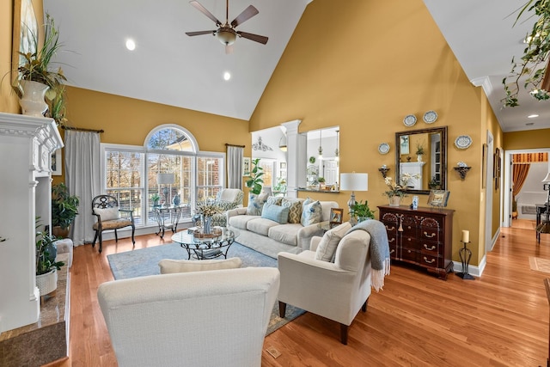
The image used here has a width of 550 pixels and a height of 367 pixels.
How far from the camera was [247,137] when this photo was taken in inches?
299

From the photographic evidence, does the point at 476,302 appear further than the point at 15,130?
Yes

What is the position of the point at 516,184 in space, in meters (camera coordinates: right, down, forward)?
(8.52, 0.03, 8.45)

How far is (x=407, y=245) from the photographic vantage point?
3594mm

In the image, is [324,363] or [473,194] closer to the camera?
[324,363]

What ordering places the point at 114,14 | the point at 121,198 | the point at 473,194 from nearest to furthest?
the point at 473,194
the point at 114,14
the point at 121,198

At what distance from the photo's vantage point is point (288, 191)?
614 centimetres

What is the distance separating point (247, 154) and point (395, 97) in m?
4.57

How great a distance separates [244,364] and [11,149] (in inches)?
83.0

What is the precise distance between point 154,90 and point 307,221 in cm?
461

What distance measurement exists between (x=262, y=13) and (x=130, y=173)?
459 centimetres

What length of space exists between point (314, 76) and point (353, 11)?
1384 mm

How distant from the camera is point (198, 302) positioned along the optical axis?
1.07 meters

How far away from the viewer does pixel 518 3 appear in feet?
7.04

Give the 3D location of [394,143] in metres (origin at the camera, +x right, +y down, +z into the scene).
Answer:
(2.08, -0.69, 4.17)

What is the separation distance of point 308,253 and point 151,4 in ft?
16.2

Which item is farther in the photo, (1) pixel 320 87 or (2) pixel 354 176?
(1) pixel 320 87

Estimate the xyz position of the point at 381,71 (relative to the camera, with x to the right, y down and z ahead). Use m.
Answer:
(1.95, -2.04, 4.37)

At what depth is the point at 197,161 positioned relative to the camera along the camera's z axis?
646cm

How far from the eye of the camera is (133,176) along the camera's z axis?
5566mm

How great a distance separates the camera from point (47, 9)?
12.6 ft

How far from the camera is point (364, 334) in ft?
7.00

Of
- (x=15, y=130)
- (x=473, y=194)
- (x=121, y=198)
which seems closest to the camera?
(x=15, y=130)
